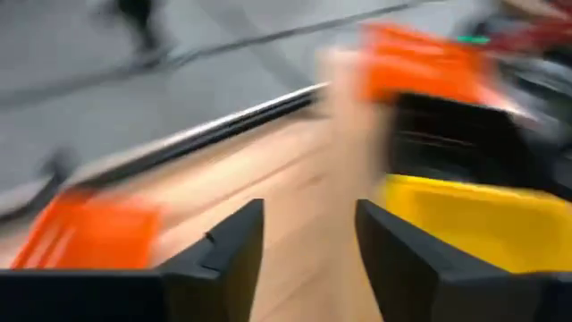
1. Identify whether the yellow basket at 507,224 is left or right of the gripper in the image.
right
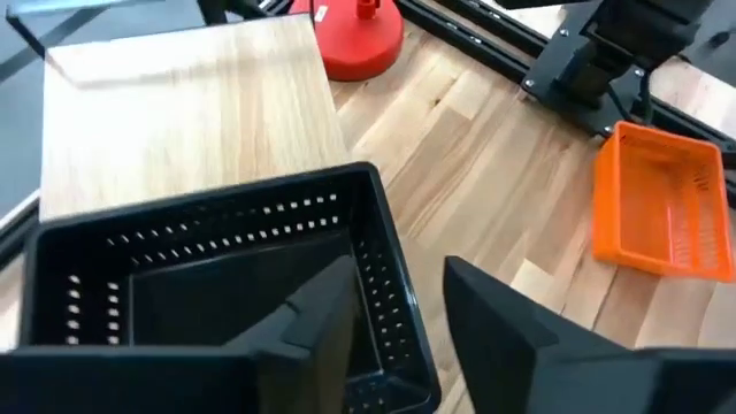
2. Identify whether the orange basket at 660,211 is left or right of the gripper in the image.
right
